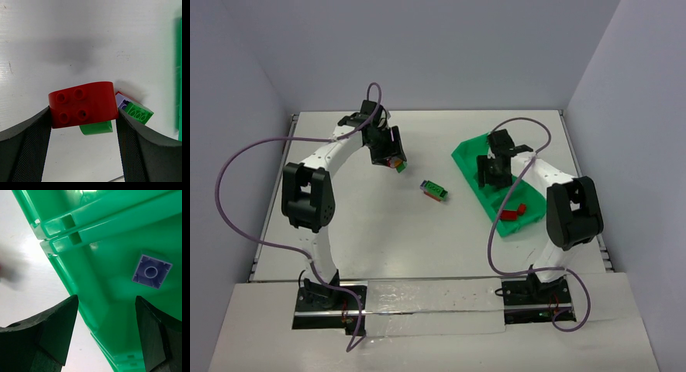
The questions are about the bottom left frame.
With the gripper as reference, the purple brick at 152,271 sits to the right.
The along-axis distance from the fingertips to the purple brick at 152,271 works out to 3.6 centimeters.
